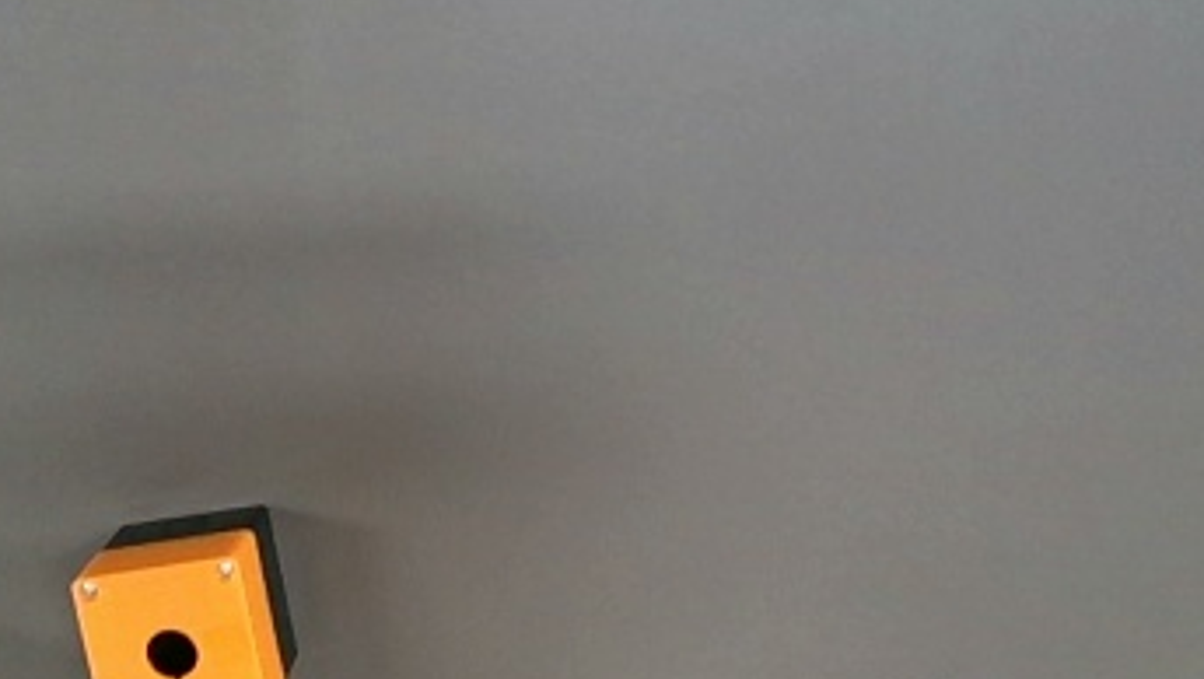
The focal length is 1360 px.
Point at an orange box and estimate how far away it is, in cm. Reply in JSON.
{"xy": [183, 600], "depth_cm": 57.0}
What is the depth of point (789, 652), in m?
0.64
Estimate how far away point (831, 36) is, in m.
0.59
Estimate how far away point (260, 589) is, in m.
0.59
